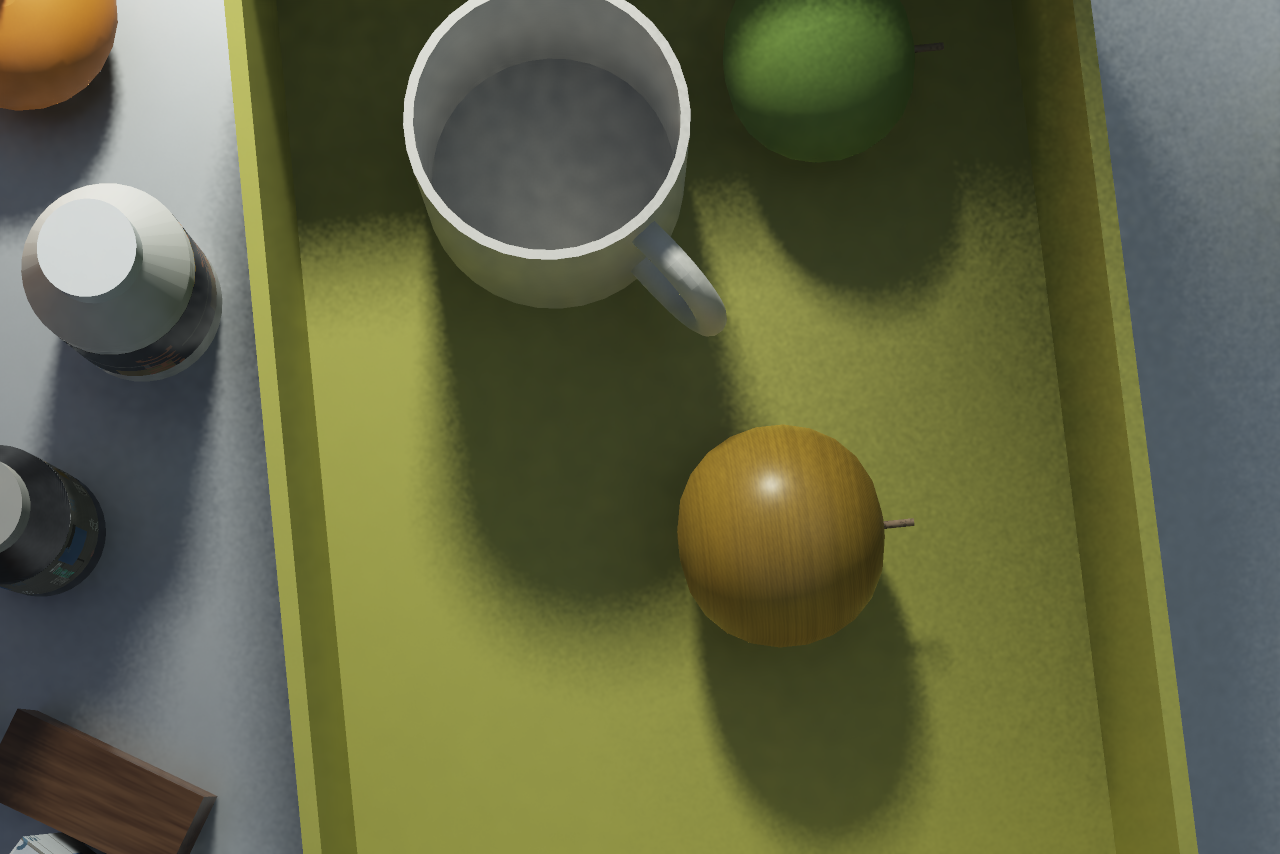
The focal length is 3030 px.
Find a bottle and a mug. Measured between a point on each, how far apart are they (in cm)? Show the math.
Bottle: at (121, 282), depth: about 91.1 cm
Mug: at (557, 154), depth: about 102.2 cm
Difference in the image plane: about 13.7 cm
Depth difference = 102.2 - 91.1 = 11.1 cm
Distance = sqrt(difference in the image plane^2 + depth difference^2) = sqrt(13.7^2 + 11.1^2) = 17.6 cm
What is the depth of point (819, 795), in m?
1.002
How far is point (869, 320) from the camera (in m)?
1.020
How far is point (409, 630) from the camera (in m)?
1.007
